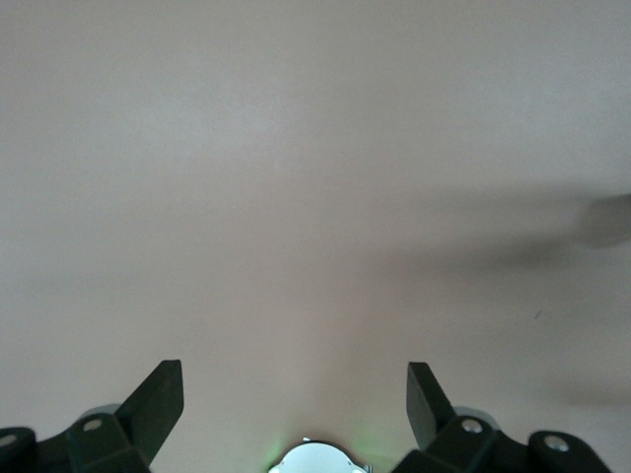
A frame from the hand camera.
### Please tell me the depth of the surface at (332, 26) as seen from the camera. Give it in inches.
21.8 inches

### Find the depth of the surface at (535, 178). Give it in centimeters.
58.3 centimeters

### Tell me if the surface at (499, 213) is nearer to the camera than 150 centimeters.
yep

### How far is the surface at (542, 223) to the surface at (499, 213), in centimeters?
7.0 centimeters

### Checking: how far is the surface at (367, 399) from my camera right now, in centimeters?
68.1 centimeters

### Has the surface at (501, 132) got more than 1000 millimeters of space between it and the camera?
nope

